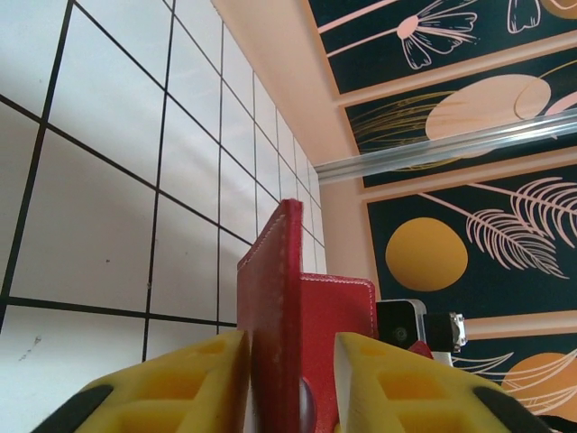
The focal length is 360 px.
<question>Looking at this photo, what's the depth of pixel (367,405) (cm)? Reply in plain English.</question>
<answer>Roughly 6 cm.</answer>
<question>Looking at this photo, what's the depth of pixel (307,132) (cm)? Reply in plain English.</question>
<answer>Roughly 80 cm.</answer>
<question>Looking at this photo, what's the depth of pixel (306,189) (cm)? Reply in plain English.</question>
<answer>Roughly 78 cm.</answer>
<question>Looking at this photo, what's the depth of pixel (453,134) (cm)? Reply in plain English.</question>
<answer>Roughly 87 cm.</answer>
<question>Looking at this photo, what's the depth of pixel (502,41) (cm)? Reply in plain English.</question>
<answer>Roughly 60 cm.</answer>
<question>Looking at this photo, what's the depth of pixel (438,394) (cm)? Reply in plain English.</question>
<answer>Roughly 6 cm.</answer>
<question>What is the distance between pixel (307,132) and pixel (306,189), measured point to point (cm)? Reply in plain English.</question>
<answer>Around 13 cm, point to point.</answer>
